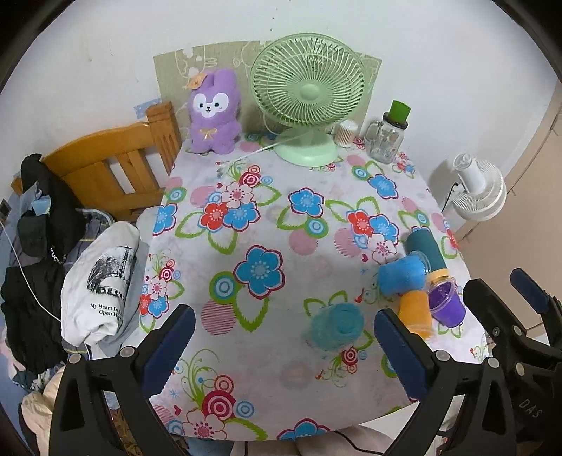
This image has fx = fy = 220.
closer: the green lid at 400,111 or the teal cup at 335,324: teal cup
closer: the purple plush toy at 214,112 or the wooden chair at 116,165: purple plush toy
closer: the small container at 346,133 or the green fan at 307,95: green fan
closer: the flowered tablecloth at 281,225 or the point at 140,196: flowered tablecloth at 281,225
